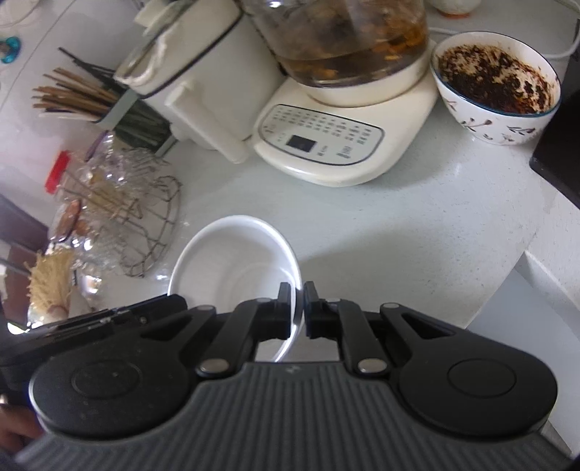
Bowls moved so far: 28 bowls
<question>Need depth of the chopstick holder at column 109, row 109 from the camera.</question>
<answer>Approx. 33.5 cm</answer>
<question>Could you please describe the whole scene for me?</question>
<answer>A black gripper is positioned over a white bowl on a pale kitchen counter. Behind it are an electric appliance base with a glass vessel of brownish liquid, a white lidded pot and a small patterned bowl holding something dark. On the left are chopsticks, a wire rack and some glass jars.</answer>
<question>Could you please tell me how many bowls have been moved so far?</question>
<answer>28 bowls.</answer>
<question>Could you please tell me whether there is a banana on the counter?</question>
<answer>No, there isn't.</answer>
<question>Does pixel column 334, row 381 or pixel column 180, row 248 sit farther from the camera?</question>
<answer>Pixel column 180, row 248</answer>
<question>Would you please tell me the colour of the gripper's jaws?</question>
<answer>Black.</answer>
